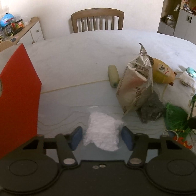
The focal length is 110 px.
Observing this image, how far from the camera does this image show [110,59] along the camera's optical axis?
10.86 inches

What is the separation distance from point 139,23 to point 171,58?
976mm

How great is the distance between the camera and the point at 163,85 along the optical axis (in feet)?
0.72

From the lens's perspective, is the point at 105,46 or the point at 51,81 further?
the point at 105,46

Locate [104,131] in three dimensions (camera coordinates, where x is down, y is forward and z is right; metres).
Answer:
(0.045, 0.149, 0.009)

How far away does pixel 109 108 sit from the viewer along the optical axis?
0.624ft

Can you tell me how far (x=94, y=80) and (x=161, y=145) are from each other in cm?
18.6

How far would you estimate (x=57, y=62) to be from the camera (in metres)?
0.28

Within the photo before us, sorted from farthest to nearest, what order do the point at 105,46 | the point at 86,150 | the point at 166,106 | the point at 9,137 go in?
the point at 105,46, the point at 166,106, the point at 86,150, the point at 9,137

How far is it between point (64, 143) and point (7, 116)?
82 millimetres

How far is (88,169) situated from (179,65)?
36.6 cm

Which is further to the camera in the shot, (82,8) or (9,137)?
(82,8)

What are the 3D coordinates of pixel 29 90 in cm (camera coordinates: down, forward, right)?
(-1.4, 16.6, -11.8)

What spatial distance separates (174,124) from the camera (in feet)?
0.51

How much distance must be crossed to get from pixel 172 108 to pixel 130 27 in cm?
114.0

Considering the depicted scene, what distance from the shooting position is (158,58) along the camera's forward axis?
286 mm

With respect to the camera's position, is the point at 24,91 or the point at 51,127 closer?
the point at 24,91

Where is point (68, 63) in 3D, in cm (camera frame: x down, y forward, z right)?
(-8.8, 27.2, -7.4)

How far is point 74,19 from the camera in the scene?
734 millimetres

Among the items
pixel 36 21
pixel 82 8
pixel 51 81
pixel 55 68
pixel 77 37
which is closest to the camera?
pixel 51 81

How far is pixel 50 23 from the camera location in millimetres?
808

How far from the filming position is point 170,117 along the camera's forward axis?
0.17 m

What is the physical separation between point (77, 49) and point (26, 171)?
0.33 meters
